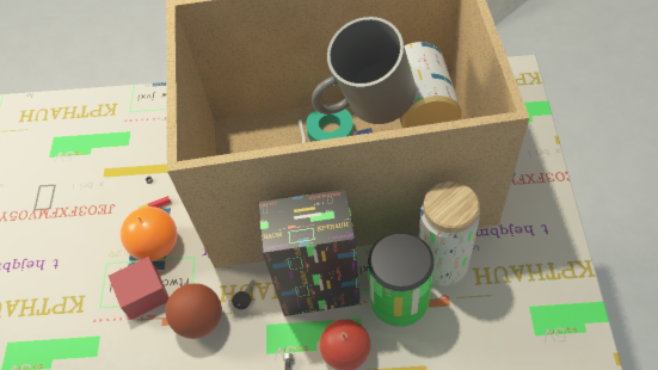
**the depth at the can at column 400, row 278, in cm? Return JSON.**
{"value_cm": 71.9}

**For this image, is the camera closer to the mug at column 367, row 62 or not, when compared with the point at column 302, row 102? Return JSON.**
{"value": true}

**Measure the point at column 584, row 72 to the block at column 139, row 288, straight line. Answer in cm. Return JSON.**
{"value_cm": 153.6}

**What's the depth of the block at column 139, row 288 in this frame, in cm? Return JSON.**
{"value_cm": 81.7}

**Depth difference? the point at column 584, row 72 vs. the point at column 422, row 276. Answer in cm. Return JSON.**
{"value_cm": 119.7}

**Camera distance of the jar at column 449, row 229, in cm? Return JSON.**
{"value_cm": 71.3}

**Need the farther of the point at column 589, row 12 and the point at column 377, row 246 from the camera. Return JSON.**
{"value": "point at column 589, row 12"}

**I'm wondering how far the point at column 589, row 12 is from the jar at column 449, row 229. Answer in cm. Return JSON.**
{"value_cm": 160.3}

